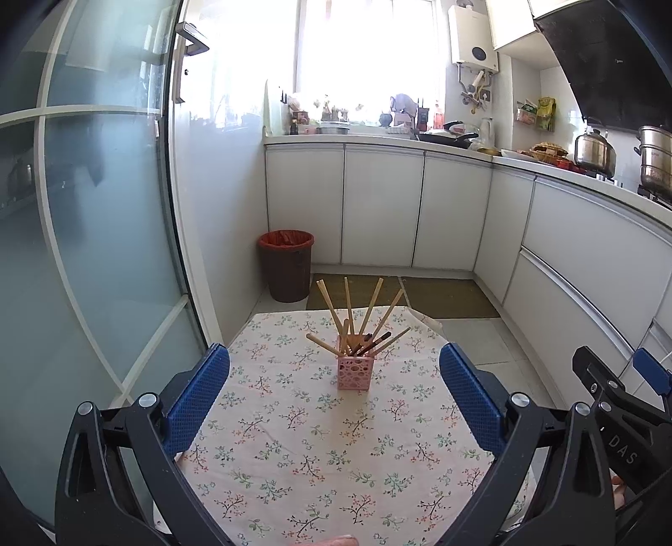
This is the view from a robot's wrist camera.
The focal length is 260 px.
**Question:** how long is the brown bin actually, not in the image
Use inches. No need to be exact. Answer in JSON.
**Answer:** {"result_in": 15}

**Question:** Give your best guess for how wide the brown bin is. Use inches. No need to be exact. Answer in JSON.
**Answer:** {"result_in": 10}

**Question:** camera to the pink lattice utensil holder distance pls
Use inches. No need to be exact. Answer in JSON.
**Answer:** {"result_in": 19}

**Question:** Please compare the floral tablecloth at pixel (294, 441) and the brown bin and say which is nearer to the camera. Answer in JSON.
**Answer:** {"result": "floral tablecloth"}

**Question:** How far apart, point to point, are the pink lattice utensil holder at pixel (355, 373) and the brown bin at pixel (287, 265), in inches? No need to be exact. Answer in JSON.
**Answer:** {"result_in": 30}

